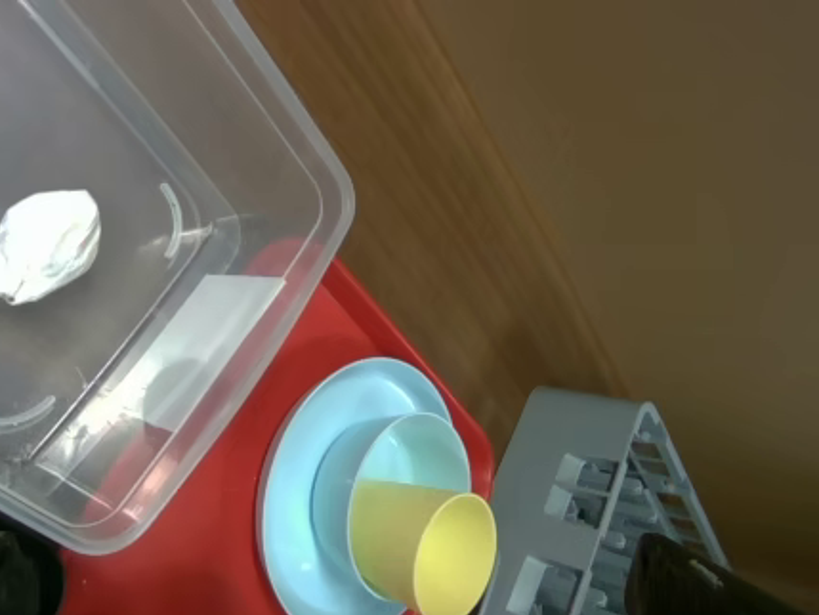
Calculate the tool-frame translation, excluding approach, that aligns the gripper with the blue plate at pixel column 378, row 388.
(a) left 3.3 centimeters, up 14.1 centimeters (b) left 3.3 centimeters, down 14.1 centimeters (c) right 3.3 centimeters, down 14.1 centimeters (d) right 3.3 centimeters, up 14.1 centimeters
c
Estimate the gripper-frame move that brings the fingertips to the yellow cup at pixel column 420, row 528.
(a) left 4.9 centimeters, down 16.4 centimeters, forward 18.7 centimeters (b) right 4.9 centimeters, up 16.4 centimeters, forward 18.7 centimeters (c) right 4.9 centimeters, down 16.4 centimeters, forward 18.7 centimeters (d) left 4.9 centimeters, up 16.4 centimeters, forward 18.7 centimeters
c
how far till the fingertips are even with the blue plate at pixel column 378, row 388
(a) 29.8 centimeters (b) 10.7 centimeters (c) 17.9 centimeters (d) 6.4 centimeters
a
